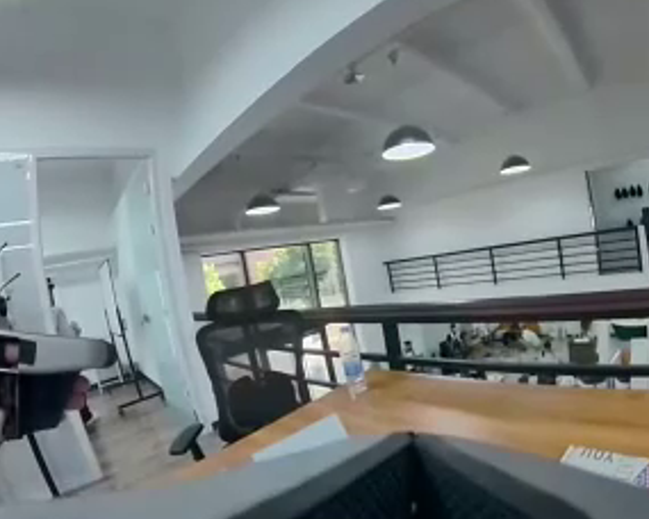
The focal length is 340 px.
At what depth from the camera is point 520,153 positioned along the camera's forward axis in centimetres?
556.8

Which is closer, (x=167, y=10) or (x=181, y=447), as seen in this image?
(x=181, y=447)

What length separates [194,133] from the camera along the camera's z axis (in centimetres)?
251.4

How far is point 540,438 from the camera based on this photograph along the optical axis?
22.65 inches

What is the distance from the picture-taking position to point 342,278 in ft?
26.757

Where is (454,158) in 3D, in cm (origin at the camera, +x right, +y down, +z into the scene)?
(255.5, -210.6, 648.9)

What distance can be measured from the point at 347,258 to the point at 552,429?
24.017 feet

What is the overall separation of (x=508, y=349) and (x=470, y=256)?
2202mm

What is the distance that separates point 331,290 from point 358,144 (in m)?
3.338

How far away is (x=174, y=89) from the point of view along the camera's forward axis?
283.1 cm

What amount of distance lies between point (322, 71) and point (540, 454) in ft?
5.734

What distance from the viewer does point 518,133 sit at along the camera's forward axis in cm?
551.3

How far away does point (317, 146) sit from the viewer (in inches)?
246.50

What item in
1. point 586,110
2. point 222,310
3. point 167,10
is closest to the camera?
point 222,310

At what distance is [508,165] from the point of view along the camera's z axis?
16.103 ft

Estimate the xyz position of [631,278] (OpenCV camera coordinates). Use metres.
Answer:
(5.213, 0.312, 4.377)

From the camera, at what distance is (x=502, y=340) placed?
653.8cm

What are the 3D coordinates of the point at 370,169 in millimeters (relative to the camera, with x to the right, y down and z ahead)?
(898, -1881, 7040)

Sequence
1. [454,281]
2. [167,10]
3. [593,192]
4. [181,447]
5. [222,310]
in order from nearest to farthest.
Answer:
[181,447] < [222,310] < [167,10] < [593,192] < [454,281]

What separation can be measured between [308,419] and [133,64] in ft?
10.294

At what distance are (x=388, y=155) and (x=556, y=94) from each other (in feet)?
13.437

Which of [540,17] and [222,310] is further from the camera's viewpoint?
[540,17]

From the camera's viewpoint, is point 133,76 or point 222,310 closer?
point 222,310
